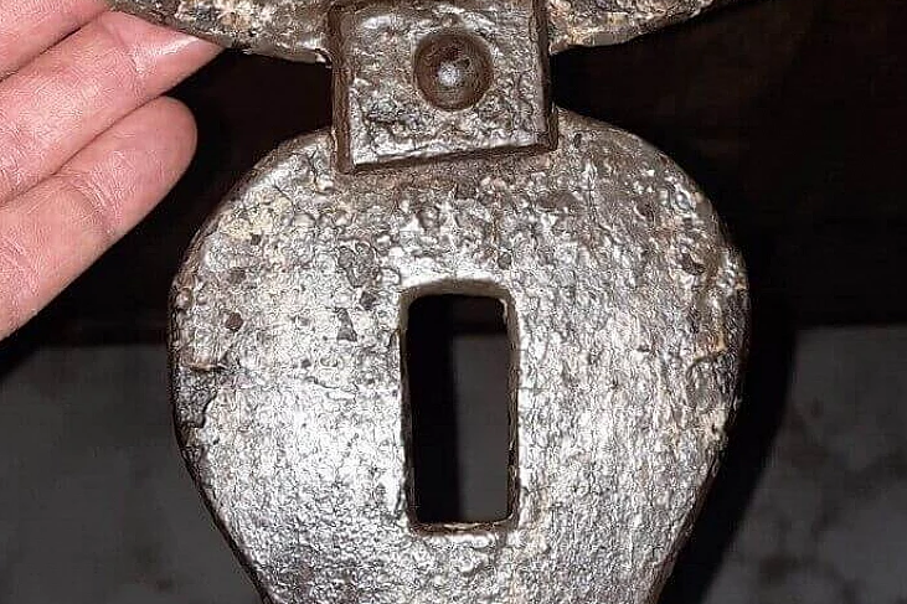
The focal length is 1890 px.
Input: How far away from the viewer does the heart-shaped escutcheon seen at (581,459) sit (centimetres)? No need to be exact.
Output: 35 cm
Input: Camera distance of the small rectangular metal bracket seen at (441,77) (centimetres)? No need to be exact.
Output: 35 cm
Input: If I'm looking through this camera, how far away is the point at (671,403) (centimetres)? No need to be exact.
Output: 35 cm
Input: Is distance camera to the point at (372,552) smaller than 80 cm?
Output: yes
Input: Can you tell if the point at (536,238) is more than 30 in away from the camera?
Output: no
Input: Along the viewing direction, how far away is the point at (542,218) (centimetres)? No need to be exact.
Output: 35 cm
